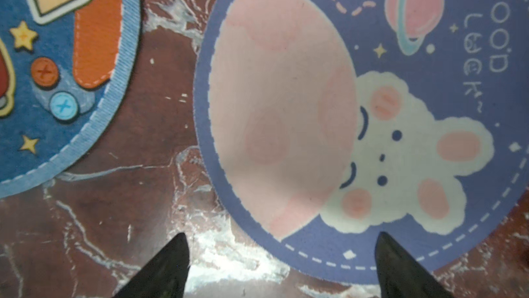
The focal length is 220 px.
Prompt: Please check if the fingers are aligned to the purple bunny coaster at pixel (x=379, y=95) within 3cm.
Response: No

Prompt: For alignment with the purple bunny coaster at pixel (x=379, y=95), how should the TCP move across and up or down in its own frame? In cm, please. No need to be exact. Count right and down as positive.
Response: [5, -5]

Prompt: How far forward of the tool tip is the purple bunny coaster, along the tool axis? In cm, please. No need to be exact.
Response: 4

